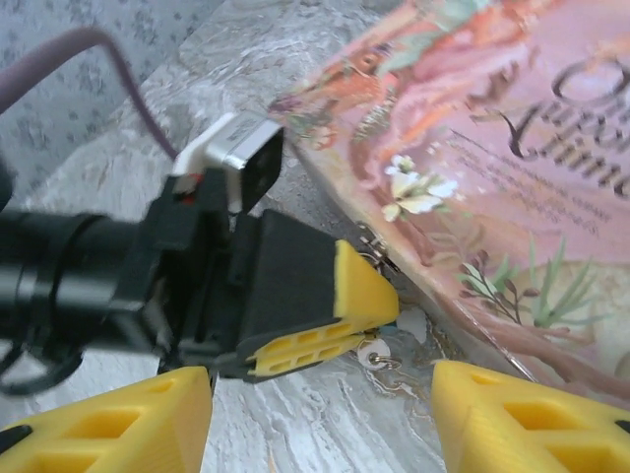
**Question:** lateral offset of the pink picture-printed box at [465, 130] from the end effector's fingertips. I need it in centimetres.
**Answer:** The left/right gap between the gripper fingers and the pink picture-printed box measures 6.7 centimeters right.

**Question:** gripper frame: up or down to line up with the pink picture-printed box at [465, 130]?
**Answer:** In the end effector's frame, the vertical direction toward the pink picture-printed box at [465, 130] is up.

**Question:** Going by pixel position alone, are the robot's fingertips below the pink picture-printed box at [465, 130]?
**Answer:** Yes.

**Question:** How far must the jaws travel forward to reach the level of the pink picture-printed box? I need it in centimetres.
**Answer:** The forward distance from the fingertips along the gripper's pointing direction to the pink picture-printed box is 10.8 centimeters.

